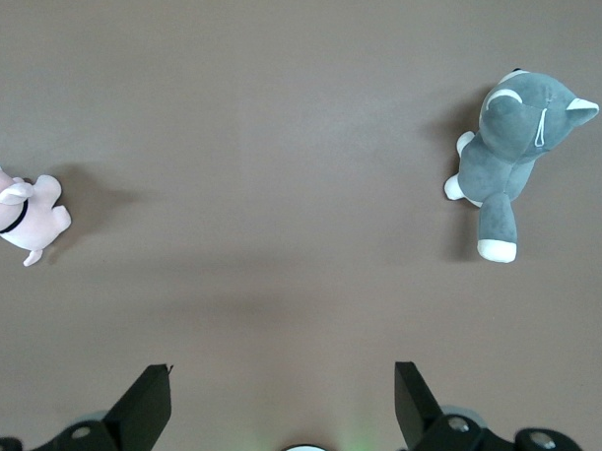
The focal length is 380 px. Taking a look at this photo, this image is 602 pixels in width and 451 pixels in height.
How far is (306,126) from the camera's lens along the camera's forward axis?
0.624 meters

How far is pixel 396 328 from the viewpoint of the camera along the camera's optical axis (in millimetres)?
663

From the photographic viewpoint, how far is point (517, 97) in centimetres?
47.1

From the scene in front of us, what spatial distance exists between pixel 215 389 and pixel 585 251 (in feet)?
2.268

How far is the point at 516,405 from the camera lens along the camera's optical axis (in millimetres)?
676

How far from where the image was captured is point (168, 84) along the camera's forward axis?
2.035 ft

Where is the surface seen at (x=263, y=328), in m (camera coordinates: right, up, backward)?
(-0.065, -0.180, -0.667)

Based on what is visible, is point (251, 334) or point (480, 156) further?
point (251, 334)

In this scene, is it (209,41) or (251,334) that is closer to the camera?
(209,41)

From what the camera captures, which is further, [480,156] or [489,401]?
[489,401]

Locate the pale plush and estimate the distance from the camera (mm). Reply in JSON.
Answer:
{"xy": [25, 219], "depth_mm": 571}

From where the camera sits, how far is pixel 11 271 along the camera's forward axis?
0.662 m

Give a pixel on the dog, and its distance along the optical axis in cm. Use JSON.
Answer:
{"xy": [511, 159], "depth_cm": 51.8}

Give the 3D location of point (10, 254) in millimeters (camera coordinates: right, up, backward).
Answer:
(-500, -50, -658)

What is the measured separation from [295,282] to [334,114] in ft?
0.942

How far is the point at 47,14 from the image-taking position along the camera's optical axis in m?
0.611

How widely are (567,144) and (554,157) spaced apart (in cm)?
2.9

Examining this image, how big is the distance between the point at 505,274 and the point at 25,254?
0.828 meters

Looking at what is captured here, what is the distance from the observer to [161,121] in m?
0.627
